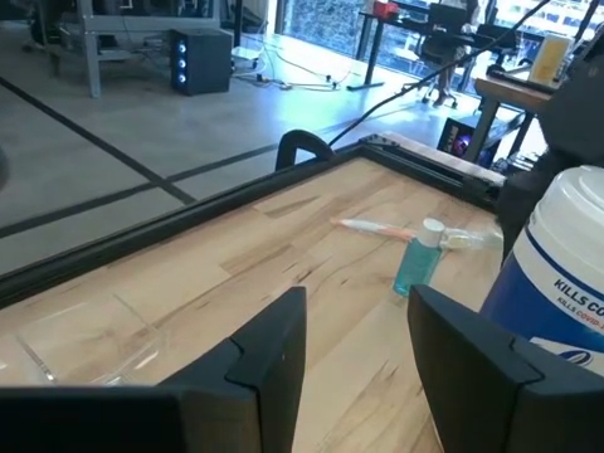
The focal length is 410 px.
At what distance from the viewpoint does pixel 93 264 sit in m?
0.407

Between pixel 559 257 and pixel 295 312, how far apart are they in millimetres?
170

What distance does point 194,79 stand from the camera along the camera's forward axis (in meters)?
3.503

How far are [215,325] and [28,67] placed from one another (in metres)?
4.087

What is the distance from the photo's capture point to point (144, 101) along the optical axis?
10.726ft

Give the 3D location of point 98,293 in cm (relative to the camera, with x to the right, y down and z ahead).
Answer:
(-18.6, 6.2, 38.2)

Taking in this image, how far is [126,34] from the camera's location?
127.86 inches

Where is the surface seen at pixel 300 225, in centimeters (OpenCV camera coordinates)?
(-0.2, -0.1, 53.0)

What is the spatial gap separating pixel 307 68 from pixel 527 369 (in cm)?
504.9

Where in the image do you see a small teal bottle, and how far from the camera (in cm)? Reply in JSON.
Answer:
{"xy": [419, 262], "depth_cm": 40.8}

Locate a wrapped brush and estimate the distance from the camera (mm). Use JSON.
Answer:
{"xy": [370, 227], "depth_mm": 548}

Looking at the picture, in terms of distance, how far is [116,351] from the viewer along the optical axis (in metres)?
0.332

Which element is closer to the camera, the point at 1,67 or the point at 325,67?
the point at 1,67

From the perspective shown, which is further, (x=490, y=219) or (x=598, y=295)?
(x=490, y=219)

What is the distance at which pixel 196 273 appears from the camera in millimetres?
424

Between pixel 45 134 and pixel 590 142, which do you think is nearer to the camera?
pixel 590 142

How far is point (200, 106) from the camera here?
3.374 meters

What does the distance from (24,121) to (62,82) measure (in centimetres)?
84.5

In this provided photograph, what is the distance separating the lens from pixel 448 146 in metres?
2.390
